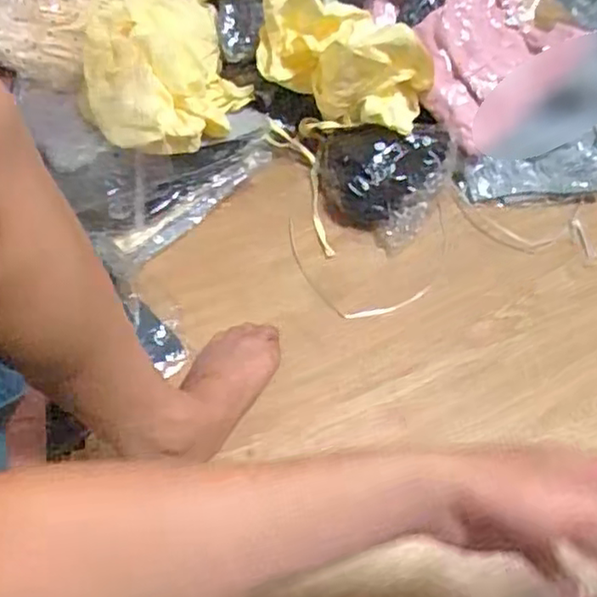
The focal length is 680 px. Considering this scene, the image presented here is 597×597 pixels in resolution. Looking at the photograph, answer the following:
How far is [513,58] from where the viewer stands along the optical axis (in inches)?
34.31

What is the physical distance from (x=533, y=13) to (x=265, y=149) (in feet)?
1.29

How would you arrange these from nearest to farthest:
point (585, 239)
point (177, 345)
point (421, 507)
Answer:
point (421, 507) → point (177, 345) → point (585, 239)

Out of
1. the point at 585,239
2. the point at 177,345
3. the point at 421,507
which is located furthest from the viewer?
the point at 585,239

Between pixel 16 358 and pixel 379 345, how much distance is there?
16.77 inches

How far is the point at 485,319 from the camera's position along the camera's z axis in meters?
0.78

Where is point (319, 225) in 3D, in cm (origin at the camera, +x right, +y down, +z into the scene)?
(2.7, -9.2, 84.5)

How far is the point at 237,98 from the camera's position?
858mm

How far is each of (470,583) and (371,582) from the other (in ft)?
0.29

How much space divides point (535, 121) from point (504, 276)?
21.8 centimetres

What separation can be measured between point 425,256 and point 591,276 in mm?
205

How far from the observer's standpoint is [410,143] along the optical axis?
2.680ft

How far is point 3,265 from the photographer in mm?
386

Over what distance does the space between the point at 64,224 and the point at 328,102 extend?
19.69 inches

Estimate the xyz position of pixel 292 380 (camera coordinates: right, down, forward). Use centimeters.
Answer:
(-0.6, 8.8, 73.6)

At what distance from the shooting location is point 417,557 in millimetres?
633

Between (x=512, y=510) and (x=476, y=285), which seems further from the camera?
(x=476, y=285)

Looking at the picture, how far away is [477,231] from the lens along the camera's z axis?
86.5 centimetres

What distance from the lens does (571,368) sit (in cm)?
75.3

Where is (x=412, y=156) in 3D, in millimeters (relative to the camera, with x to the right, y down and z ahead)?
(138, -172, 811)

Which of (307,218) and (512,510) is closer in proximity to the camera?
(512,510)

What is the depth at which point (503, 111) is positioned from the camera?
866 millimetres

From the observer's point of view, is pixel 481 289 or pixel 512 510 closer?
pixel 512 510
